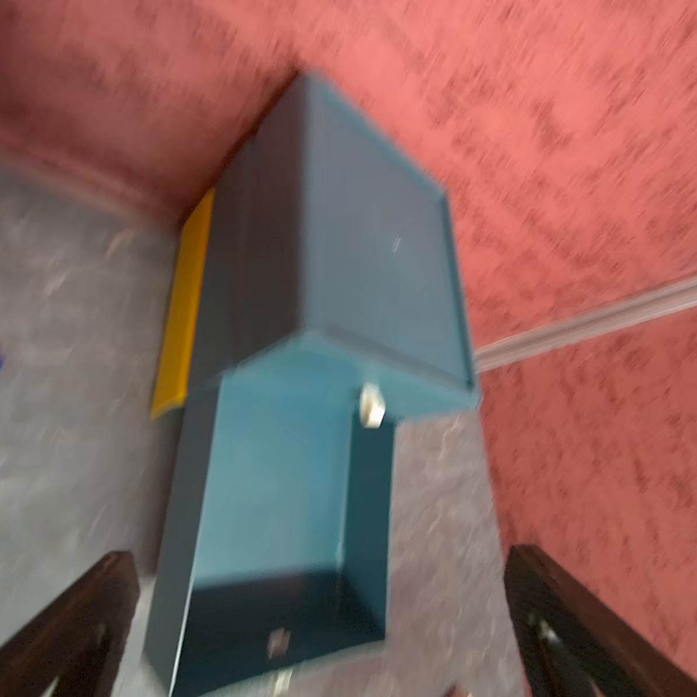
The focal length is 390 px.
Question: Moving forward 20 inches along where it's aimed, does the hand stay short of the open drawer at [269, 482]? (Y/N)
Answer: N

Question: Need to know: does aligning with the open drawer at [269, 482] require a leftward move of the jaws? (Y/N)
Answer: Y

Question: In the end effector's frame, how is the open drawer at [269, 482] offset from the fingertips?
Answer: left by 1.8 inches, down by 6.6 inches, forward by 7.6 inches

